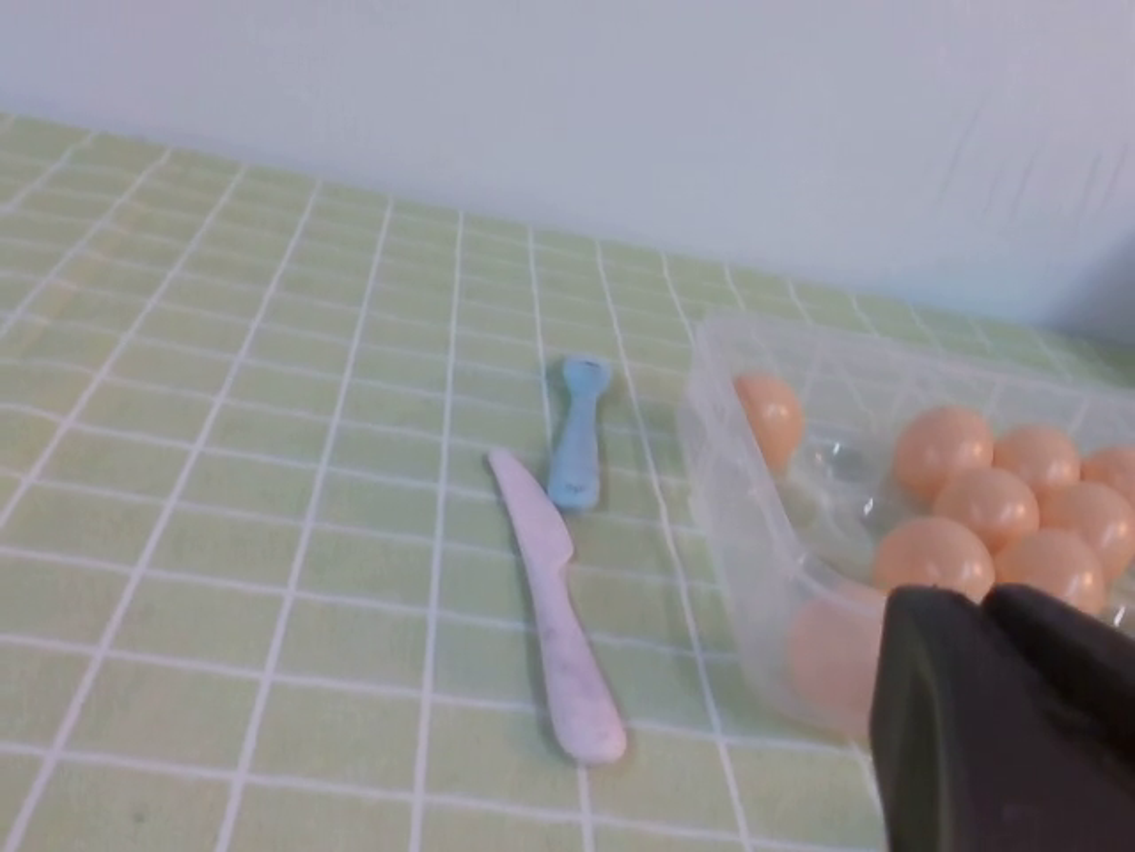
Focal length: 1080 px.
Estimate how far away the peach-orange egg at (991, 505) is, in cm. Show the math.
Actual span ~ 4.4 cm
Endpoints: (950, 478), (1030, 532)
Apparent span = sqrt((1030 - 950)**2 + (532 - 478)**2) = 97 px
Distance from the camera = focal length * actual span / apparent span = 1080 * 4.4 / 97 = 49.0 cm
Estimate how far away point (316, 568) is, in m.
0.38
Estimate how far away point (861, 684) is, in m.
0.35
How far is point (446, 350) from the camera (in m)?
0.57
